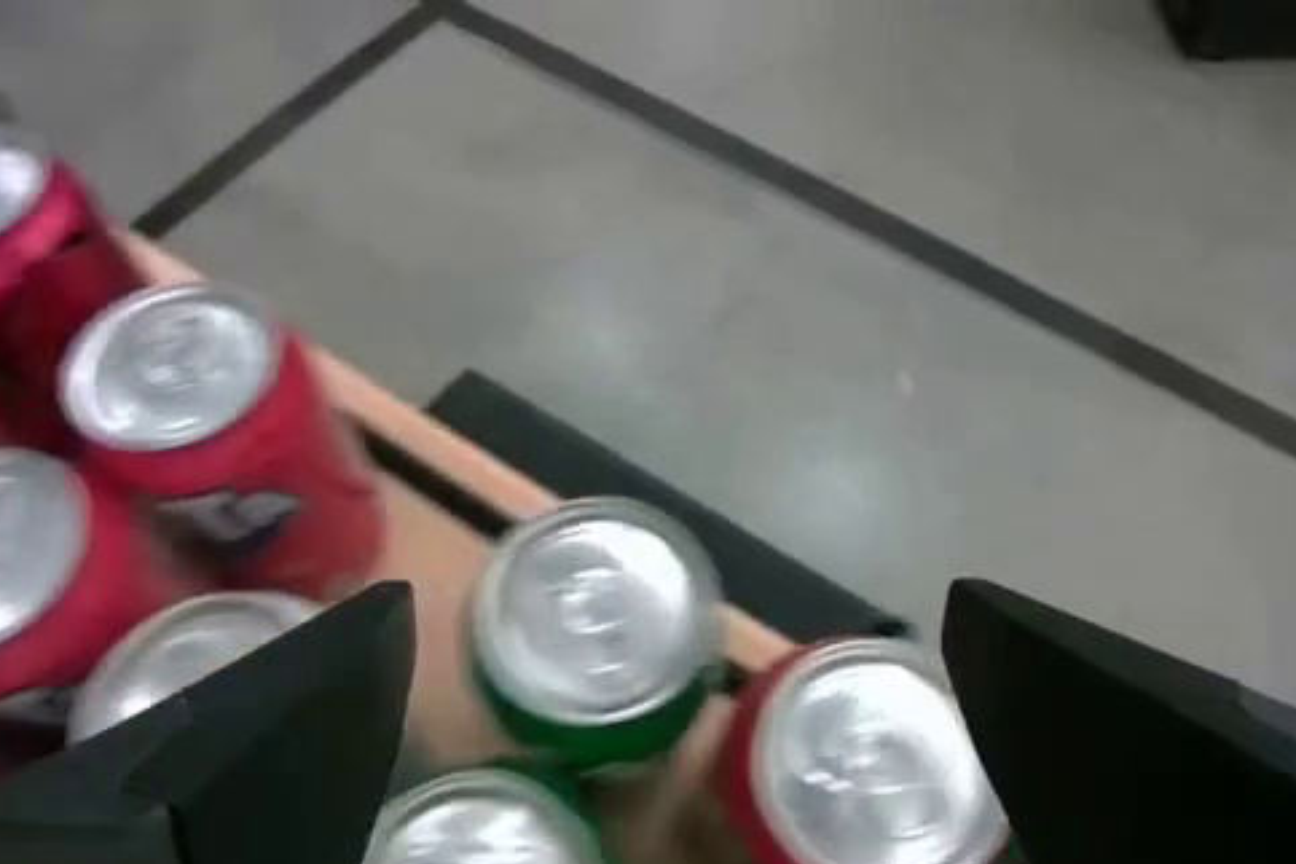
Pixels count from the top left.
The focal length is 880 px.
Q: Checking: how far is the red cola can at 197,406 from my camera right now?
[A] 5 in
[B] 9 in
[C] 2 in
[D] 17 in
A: [B]
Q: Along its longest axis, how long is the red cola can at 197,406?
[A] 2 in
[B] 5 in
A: [B]
